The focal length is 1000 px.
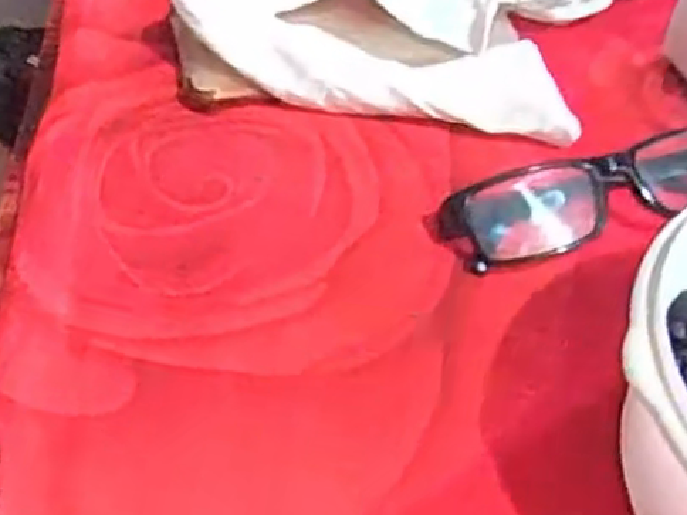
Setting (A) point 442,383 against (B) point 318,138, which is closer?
(A) point 442,383

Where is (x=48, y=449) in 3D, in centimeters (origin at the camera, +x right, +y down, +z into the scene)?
(-9.7, 6.3, 32.6)

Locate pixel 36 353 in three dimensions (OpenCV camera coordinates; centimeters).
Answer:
(-10.9, 3.4, 35.0)

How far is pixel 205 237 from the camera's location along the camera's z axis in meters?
0.39

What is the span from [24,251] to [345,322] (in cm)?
12.7

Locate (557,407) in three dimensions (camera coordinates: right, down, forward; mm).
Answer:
(75, 53, 360)

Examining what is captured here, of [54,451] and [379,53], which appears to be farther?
[379,53]

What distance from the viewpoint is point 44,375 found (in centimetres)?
34.5

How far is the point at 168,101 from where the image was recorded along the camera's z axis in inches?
17.93

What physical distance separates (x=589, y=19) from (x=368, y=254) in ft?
0.65

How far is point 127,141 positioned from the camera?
426mm

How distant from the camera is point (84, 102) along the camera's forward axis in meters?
0.44

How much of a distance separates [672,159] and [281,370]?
19.5cm

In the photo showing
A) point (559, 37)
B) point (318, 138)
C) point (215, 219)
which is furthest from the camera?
point (559, 37)

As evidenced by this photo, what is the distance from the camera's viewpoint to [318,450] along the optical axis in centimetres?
33.8

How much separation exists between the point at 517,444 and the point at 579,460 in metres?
0.02

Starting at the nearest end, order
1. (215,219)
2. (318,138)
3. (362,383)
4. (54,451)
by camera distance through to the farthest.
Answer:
(54,451) → (362,383) → (215,219) → (318,138)

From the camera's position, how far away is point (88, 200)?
1.307 feet

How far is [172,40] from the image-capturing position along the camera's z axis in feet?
1.60

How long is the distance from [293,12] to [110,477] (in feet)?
0.79

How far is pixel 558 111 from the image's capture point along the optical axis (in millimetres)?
442

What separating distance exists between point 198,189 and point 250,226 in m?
0.03

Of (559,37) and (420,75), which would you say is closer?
(420,75)
